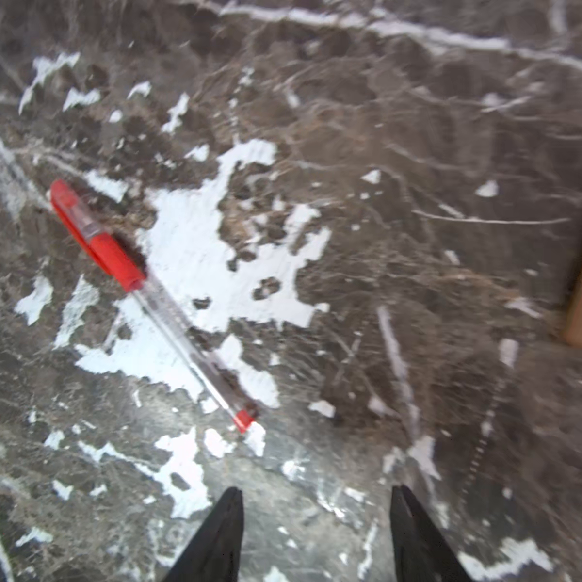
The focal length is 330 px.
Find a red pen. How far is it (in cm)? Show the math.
Position in the image: (93, 237)
Edges: (52, 184), (253, 419)
Apparent span = sqrt((253 - 52)^2 + (419 - 184)^2) = 309 px
Actual span ≈ 14.8 cm
Distance = focal length * actual span / apparent span = 330 * 14.8 / 309 = 15.8 cm
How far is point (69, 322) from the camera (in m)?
0.168
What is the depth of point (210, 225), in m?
0.163
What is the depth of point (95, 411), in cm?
16.4
